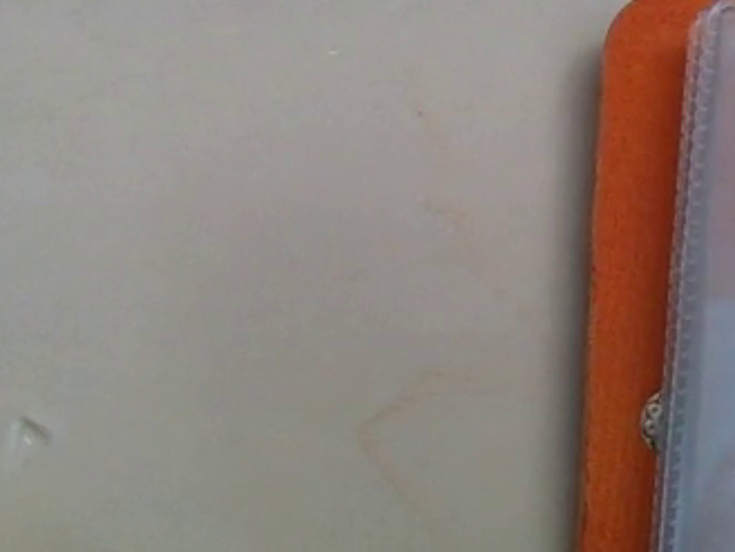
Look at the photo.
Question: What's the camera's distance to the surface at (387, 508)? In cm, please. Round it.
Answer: I'd estimate 11 cm.

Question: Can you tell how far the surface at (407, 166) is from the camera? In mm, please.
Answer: It's 107 mm away.

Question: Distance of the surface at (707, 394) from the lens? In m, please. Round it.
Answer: It's about 0.10 m away.

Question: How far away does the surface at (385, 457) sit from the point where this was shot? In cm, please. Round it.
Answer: Estimated at 11 cm.

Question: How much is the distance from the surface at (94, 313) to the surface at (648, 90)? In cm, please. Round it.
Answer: It comes to 7 cm.

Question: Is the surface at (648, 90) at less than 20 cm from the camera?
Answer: Yes

